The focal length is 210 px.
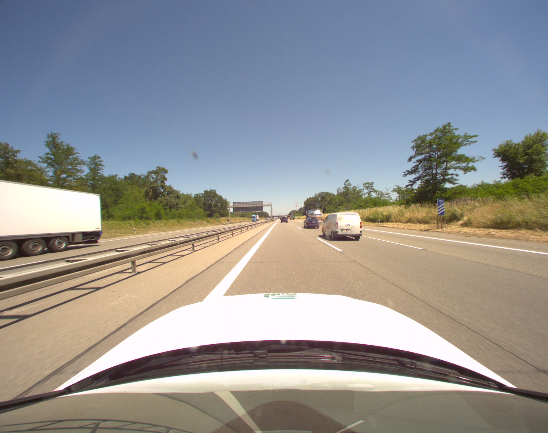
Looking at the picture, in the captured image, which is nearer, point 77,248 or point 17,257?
point 17,257

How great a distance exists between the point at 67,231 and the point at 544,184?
49.2 metres

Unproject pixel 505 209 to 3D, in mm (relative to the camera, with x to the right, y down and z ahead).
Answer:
(17412, -453, 15662)

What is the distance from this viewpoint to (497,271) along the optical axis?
17.8 feet

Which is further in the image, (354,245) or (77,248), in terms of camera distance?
(77,248)

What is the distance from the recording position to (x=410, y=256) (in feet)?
24.9

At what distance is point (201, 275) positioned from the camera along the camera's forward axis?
5625mm

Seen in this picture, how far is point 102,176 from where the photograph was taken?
42721mm

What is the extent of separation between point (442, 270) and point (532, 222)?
548 inches

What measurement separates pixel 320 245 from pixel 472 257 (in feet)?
19.7

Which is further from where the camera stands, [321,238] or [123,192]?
[123,192]

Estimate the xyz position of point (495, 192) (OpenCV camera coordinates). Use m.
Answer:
(29.92, -3.08, 28.16)

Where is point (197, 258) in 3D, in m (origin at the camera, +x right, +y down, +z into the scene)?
(-3.14, 1.66, 7.99)

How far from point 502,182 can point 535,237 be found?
34144 mm

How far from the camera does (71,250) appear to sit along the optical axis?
14.3 meters

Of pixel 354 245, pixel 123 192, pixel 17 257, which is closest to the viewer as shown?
pixel 354 245

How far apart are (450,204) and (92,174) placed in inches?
2700

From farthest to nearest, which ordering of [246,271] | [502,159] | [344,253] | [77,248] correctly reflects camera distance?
[502,159] > [77,248] > [344,253] > [246,271]

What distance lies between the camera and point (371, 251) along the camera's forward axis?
8.93m

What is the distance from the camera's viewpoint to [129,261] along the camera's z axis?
17.3 ft

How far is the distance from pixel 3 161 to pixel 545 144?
375 feet

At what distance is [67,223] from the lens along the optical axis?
537 inches

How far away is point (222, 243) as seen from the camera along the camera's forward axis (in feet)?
41.7
